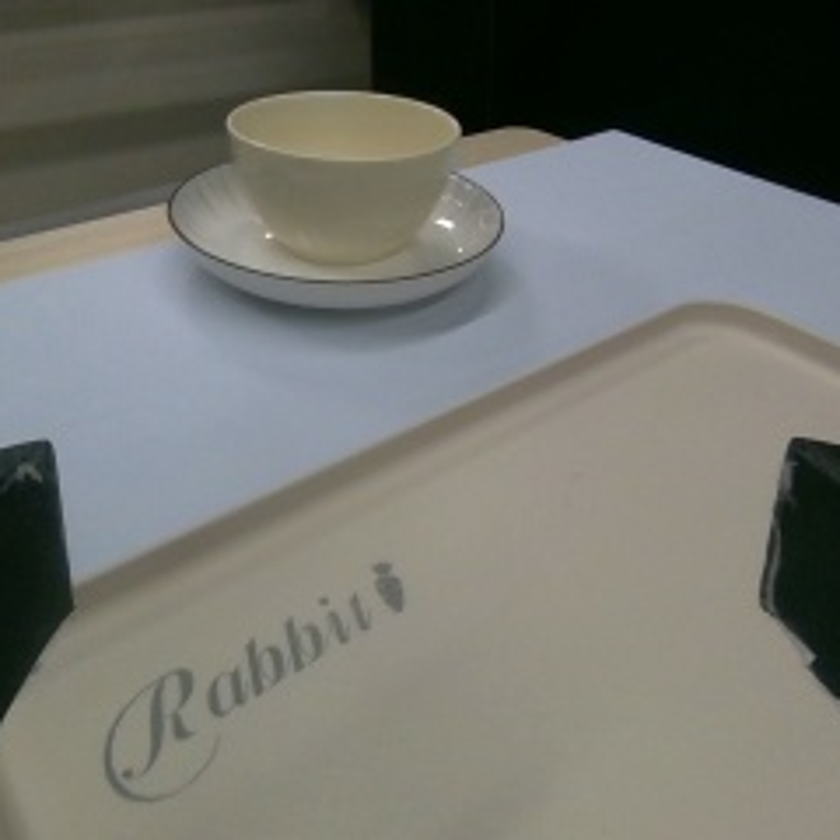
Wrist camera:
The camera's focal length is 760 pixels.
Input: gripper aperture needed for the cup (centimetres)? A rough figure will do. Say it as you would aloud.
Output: Ten centimetres.
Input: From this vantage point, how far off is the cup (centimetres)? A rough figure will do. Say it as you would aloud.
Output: Thirty-six centimetres.
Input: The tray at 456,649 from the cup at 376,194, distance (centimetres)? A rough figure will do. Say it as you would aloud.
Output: Twenty-two centimetres.
